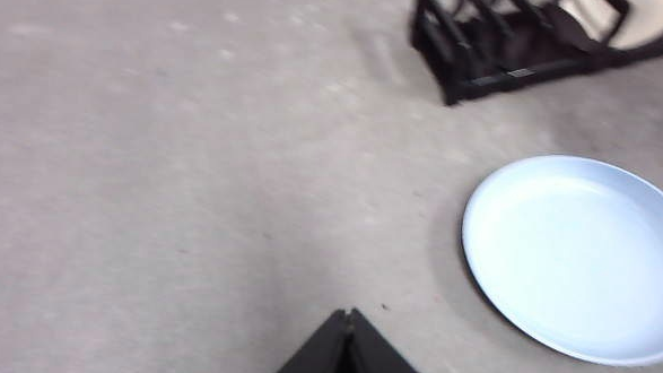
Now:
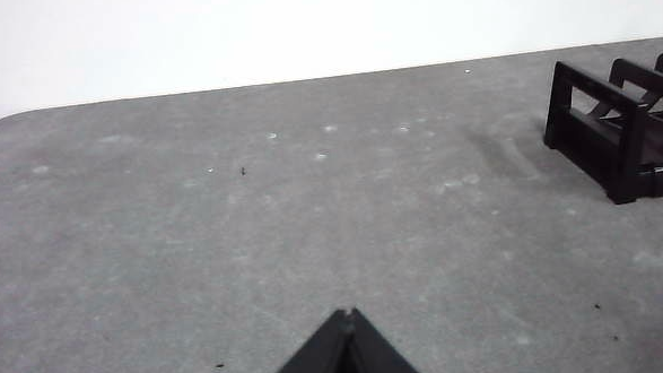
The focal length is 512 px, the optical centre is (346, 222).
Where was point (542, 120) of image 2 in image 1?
[409, 16]
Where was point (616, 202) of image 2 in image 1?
[446, 105]
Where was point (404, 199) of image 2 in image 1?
[298, 104]
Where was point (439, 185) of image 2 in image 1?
[325, 90]
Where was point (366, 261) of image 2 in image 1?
[272, 166]
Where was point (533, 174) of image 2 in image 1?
[395, 77]
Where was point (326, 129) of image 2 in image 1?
[229, 18]
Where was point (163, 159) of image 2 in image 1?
[82, 57]
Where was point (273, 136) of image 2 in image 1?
[180, 26]
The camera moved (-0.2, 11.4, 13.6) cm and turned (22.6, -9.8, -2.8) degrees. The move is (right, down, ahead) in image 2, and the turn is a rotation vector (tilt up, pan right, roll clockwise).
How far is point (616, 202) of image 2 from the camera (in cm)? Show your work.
Same point in image 1: (446, 105)
Lens distortion: small
Corrected for the turn = (446, 105) rotated by (-22.6, 9.8, 2.8) degrees = (541, 317)
Disparity in y = 317 - 202 = 115 px
Pixels from centre = 317 - 222 = 95 px
Depth = (focal length * move down - pixels from centre * move ahead) / disparity = (512 * 11.4 - 95 * 13.6) / 115 = (5836.8 - 1292) / 115 = 4544.8 / 115 = 39.5 cm
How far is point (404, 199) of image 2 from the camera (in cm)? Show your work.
Same point in image 1: (298, 104)
Lens distortion: small
Corrected for the turn = (298, 104) rotated by (-22.6, 9.8, 2.8) degrees = (388, 309)
Disparity in y = 309 - 199 = 110 px
Pixels from centre = 309 - 222 = 87 px
Depth = (focal length * move down - pixels from centre * move ahead) / disparity = (512 * 11.4 - 87 * 13.6) / 110 = (5836.8 - 1183.2) / 110 = 4653.6 / 110 = 42.3 cm
